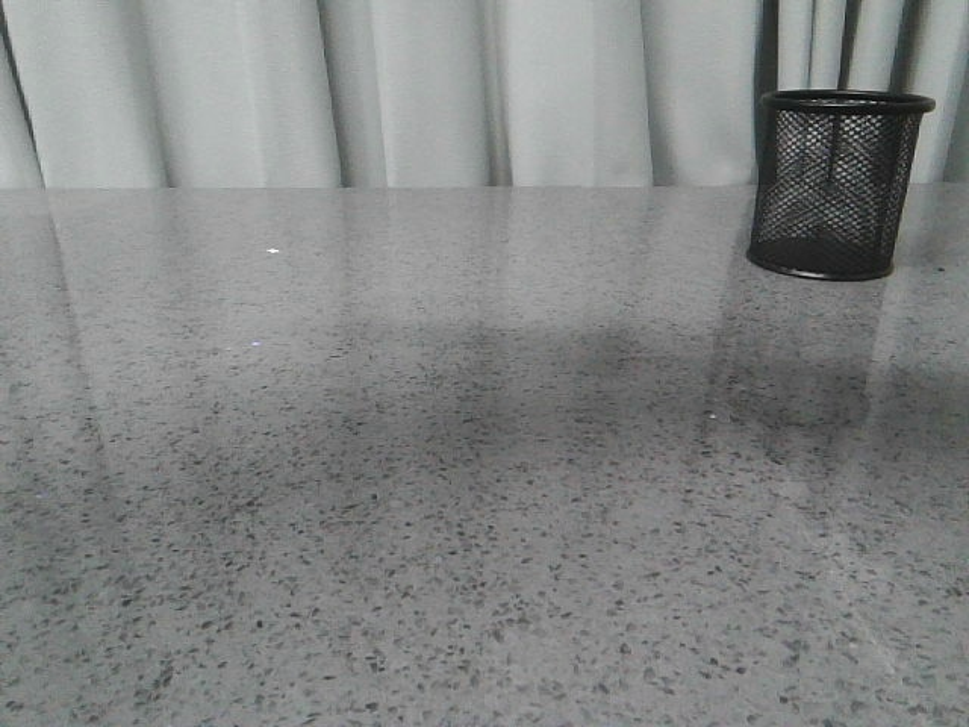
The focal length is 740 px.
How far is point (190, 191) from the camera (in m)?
0.713
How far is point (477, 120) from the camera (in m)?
0.666
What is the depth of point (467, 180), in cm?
67.7
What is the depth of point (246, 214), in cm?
72.0
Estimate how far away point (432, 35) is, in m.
0.625
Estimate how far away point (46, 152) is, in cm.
65.9
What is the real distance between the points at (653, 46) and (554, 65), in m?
0.113
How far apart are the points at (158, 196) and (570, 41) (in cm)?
39.1
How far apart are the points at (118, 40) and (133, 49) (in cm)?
1.3
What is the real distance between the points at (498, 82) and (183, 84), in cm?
29.0
